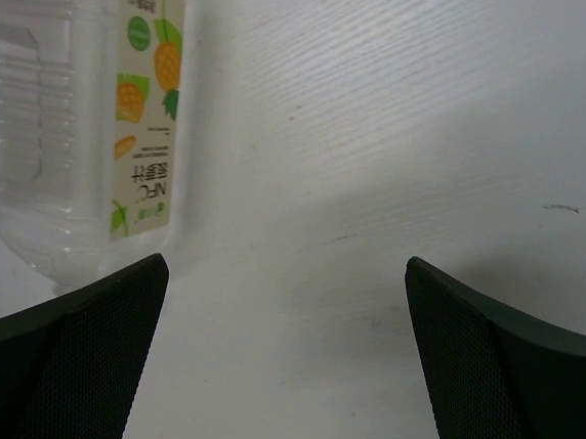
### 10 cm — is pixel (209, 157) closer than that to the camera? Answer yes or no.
No.

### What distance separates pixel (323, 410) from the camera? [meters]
0.268 m.

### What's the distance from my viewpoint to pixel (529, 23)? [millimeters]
183 mm.

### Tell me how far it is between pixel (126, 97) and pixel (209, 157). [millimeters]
65 mm.

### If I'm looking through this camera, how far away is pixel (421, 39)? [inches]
7.9 in.

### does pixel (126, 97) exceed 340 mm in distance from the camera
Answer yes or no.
No.

